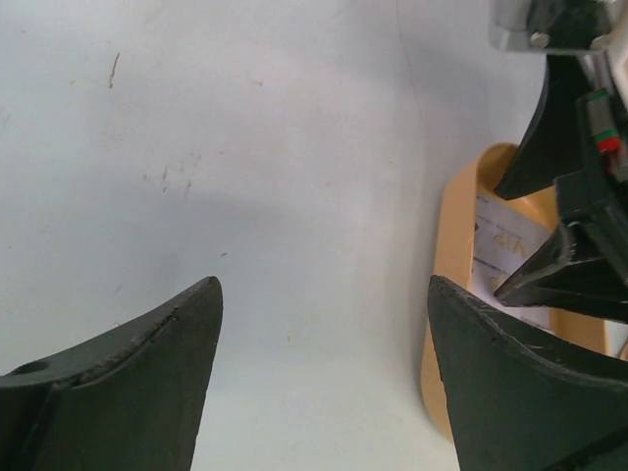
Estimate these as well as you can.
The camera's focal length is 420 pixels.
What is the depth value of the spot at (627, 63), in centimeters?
14.3 cm
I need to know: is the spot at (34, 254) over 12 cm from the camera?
yes
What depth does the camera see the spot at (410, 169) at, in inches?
11.4 in
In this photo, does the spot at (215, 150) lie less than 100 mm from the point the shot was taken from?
no
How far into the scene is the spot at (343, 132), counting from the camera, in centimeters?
28.2 cm
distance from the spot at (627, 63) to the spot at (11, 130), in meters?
0.270 m
